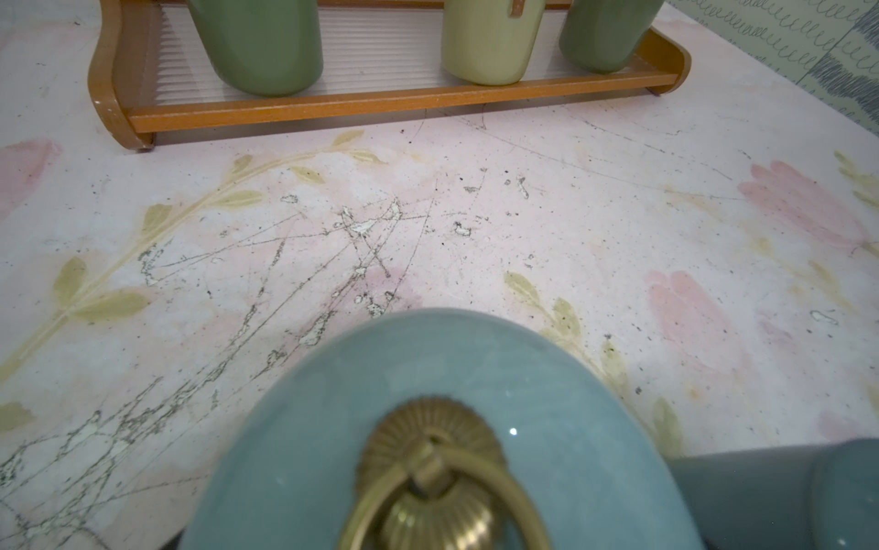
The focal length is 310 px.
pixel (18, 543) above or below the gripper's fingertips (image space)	below
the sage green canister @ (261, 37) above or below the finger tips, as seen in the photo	above
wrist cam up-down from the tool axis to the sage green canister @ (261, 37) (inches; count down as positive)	-4.7
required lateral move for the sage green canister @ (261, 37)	left
